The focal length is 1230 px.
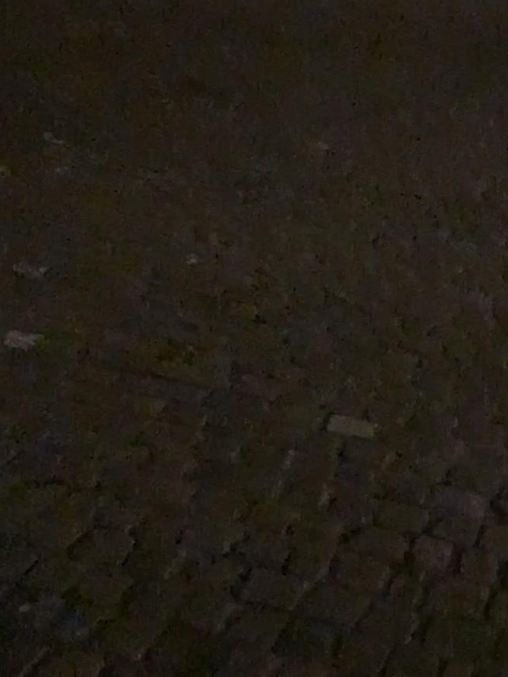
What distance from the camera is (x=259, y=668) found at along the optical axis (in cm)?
188

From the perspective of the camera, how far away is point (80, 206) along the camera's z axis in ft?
13.0

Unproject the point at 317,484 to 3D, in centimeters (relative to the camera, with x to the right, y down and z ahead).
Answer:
(12, 29, 241)

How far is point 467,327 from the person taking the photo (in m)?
3.20

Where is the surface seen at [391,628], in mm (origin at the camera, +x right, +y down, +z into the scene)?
(226, 474, 1995)

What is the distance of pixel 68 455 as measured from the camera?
8.10ft

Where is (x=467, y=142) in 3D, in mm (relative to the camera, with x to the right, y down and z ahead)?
(865, -792, 4939)

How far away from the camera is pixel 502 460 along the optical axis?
2532 mm

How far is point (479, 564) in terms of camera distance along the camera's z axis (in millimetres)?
2174

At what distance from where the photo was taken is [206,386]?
2.80 meters

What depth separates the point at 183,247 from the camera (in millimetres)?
3673

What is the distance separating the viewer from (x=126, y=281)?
339cm
